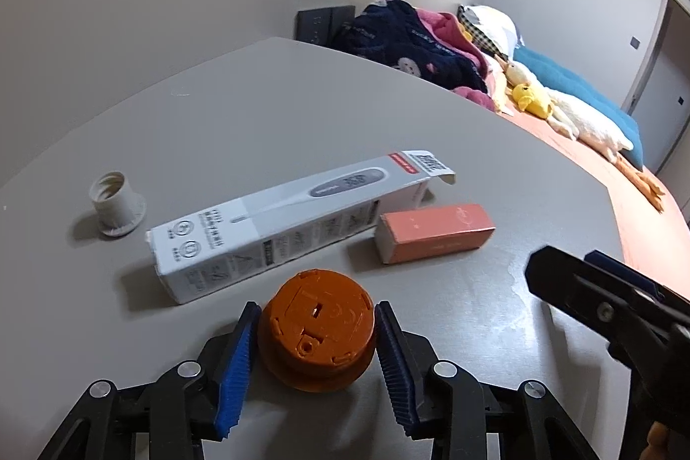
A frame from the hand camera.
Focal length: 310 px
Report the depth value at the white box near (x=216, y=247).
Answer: about 11.6 centimetres
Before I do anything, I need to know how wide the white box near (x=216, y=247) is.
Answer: about 3.4 centimetres
